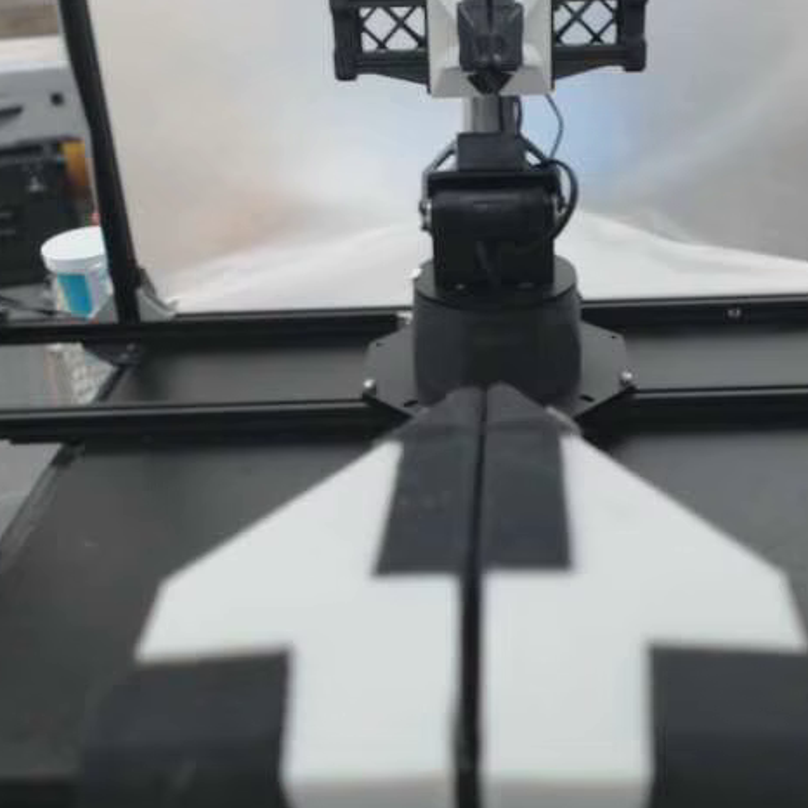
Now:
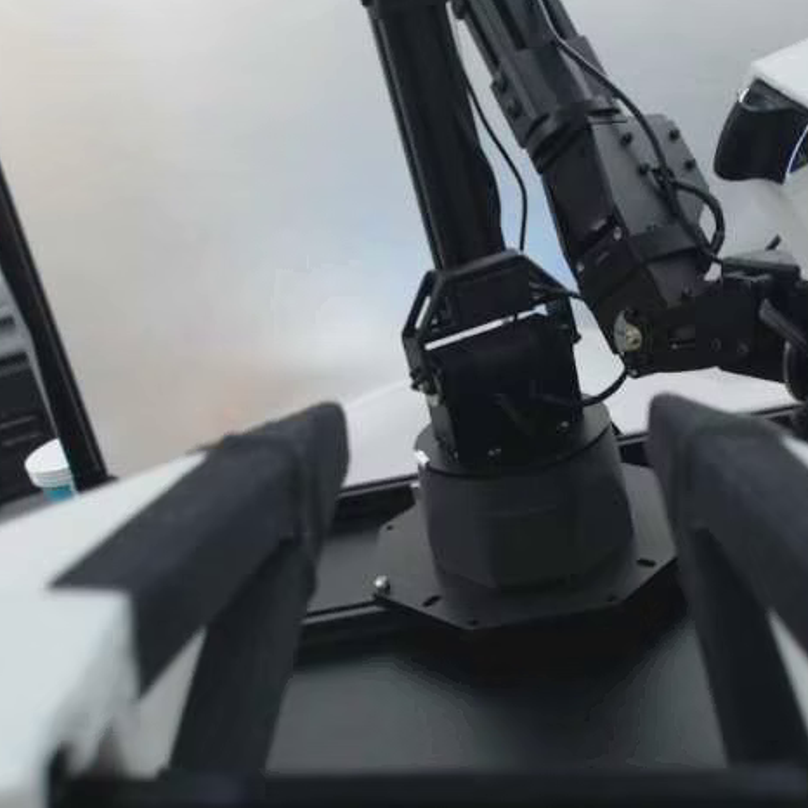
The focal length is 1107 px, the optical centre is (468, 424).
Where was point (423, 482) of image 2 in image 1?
[415, 307]
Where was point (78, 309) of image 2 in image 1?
[131, 116]
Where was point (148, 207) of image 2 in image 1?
[204, 34]
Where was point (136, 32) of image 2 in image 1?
out of view
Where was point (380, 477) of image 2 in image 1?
[371, 304]
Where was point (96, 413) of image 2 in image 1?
[133, 210]
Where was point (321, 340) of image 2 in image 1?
[337, 177]
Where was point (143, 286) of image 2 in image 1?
[189, 105]
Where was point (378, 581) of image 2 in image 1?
[367, 383]
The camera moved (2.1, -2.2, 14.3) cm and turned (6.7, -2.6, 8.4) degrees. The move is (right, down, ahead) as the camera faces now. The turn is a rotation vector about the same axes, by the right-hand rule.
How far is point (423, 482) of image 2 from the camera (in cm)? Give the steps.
Match in image 1: (415, 307)
Lens distortion: small
With the camera's turn undone = (415, 307) rotated by (-6.7, 2.6, -8.4) degrees = (458, 442)
Disparity in y = 442 − 482 = -40 px
Pixels from centre = 442 − 424 = 18 px
Depth = (focal length × move down − pixels from centre × move ahead) ÷ disparity = (1107 × (-2.2) − 18 × 14.3) ÷ (-40) = (-2435.4 − 257.4) ÷ (-40) = -2692.8 ÷ (-40) = 67.3 cm
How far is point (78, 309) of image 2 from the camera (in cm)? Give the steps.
Match in image 1: (131, 116)
Lens distortion: small
With the camera's turn undone = (131, 116) rotated by (-6.7, 2.6, -8.4) degrees = (161, 301)
Disparity in x = 161 − 78 = 83 px
Pixels from centre = 161 − 468 = -307 px
Depth = (focal length × move right − pixels from centre × move ahead) ÷ disparity = (1107 × 2.1 − (-307) × 14.3) ÷ 83 = (2324.7 − (-4390.1)) ÷ 83 = 6714.8 ÷ 83 = 80.9 cm
